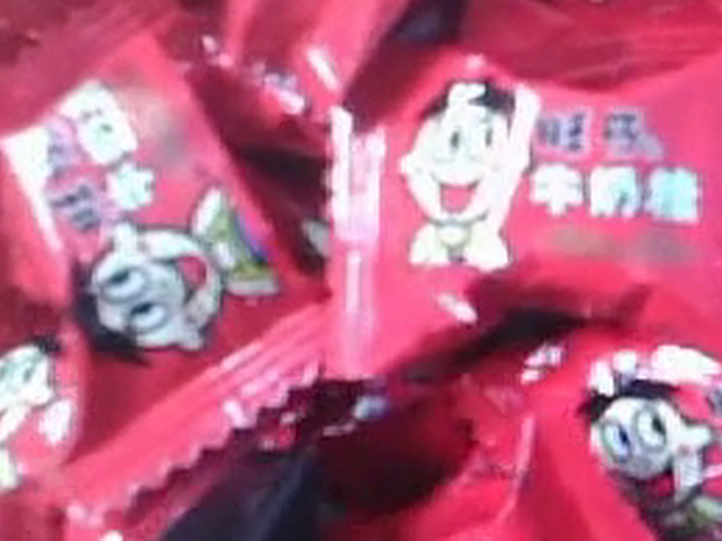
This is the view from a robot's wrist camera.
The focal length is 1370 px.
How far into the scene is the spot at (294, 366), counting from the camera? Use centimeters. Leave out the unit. 12.5
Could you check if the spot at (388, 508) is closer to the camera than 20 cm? yes
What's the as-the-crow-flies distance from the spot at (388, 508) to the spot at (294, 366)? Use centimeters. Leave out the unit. 1.6
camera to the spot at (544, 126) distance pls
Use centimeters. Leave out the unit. 11.2
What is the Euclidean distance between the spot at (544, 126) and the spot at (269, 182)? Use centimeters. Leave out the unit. 2.9
